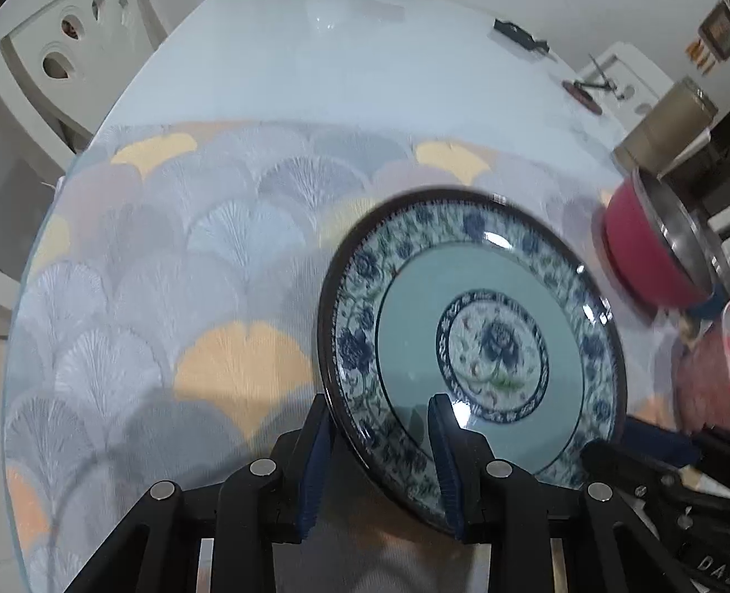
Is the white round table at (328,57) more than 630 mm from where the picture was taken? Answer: Nope
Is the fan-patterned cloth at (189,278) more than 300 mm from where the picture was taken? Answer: Nope
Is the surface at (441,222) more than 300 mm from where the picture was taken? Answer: Nope
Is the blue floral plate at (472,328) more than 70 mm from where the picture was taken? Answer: Yep
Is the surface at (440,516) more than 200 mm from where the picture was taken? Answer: Nope
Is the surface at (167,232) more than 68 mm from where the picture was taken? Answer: Yep
